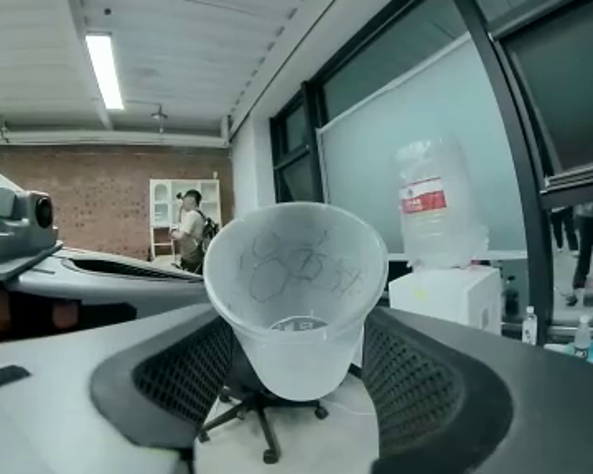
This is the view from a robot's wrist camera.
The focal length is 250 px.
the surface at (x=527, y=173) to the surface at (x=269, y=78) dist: 2.42 m
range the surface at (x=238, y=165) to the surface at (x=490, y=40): 3.35 m
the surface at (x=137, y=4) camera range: 1.20 m
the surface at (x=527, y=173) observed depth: 0.81 m
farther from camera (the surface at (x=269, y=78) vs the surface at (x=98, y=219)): the surface at (x=98, y=219)
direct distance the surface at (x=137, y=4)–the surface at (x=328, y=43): 1.62 m
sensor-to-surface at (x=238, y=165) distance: 3.56 m
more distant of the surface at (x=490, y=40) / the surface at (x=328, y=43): the surface at (x=328, y=43)
